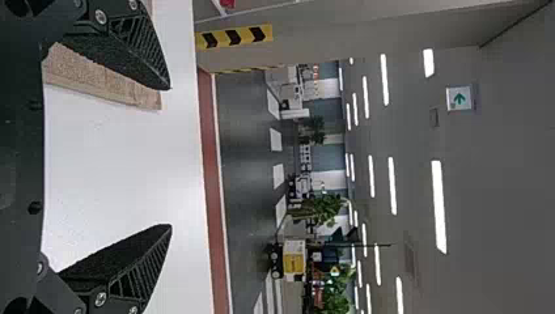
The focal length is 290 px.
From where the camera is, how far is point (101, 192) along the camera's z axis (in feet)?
1.144

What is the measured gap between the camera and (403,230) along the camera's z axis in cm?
577.6

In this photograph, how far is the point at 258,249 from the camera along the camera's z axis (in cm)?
476.9

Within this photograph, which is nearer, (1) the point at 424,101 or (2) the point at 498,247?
(2) the point at 498,247

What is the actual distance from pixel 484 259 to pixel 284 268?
3468mm

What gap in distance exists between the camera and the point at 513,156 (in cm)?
237.5

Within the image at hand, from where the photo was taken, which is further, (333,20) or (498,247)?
(498,247)

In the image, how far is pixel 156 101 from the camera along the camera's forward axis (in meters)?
0.477

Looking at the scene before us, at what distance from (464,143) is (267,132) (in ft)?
13.643

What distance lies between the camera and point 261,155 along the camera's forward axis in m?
5.568

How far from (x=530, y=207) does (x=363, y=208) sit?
7.800 metres

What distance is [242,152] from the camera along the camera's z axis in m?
4.246

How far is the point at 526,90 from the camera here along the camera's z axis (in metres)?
2.176

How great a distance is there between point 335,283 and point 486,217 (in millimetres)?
9386

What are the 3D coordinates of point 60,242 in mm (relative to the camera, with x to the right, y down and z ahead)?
(-227, 90, 290)

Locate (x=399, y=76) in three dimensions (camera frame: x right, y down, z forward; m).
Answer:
(2.221, -1.490, 5.319)

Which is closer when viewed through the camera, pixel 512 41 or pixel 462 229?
pixel 512 41

